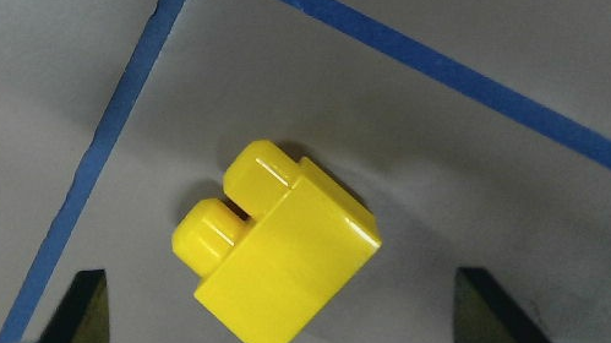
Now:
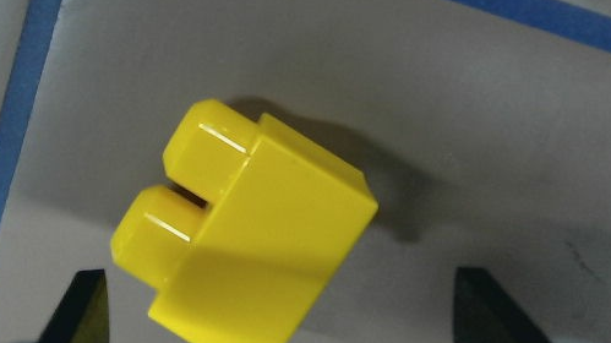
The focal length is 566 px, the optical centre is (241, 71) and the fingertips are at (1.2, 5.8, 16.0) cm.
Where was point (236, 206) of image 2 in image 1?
[274, 225]
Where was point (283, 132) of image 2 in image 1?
[318, 175]
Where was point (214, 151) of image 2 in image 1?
[264, 181]
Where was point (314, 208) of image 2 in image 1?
[333, 237]
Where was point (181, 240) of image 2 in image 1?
[227, 244]
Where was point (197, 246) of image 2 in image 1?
[238, 251]
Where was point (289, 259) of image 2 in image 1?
[310, 272]
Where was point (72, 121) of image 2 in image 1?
[156, 136]
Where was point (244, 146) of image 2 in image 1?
[287, 181]
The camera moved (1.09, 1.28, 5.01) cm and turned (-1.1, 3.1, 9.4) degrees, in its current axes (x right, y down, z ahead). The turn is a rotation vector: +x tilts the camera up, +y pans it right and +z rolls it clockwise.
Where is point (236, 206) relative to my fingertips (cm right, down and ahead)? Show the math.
Match in image 1: (274, 225)
Lens distortion: small
With the camera's turn undone = (274, 225) rotated by (1.1, -3.1, -9.4) degrees = (267, 208)
Parallax in x = 267 - 236 = 31 px
Pixels from centre = 267 - 241 = 26 px
Depth = (focal length · move right - pixels from centre · move ahead) / parallax = (566 · 1.09 - 26 · 5.01) / 31 = (616.94 - 130.26) / 31 = 486.68 / 31 = 15.7 cm
Right of the camera = (x - centre x) · depth / focal length = (236 - 241) · 15.7 / 566 = -0.1 cm
Down from the camera = (y - centre y) · depth / focal length = (206 - 71) · 15.7 / 566 = 3.7 cm
Offset = (right, down, depth) - fingertips = (-0.1, 3.7, 15.7) - (1.2, 5.8, 16.0) = (-1.3, -2.1, -0.3) cm
Between the fingers? no
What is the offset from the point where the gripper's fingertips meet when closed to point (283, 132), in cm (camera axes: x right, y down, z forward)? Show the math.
Match in image 1: (318, 175)
Lens distortion: small
With the camera's turn undone = (318, 175) rotated by (1.1, -3.1, -9.4) degrees = (302, 152)
Parallax in y = 152 - 132 = 20 px
Pixels from centre = 152 - 71 = 81 px
Depth = (focal length · move down - pixels from centre · move ahead) / parallax = (566 · 1.28 - 81 · 5.01) / 20 = (724.48 - 405.81) / 20 = 318.67 / 20 = 15.9 cm
Right of the camera = (x - centre x) · depth / focal length = (283 - 241) · 15.9 / 566 = 1.2 cm
Down from the camera = (y - centre y) · depth / focal length = (132 - 71) · 15.9 / 566 = 1.7 cm
Offset = (right, down, depth) - fingertips = (1.2, 1.7, 15.9) - (1.2, 5.8, 16.0) = (0.0, -4.1, -0.1) cm
Between the fingers? no
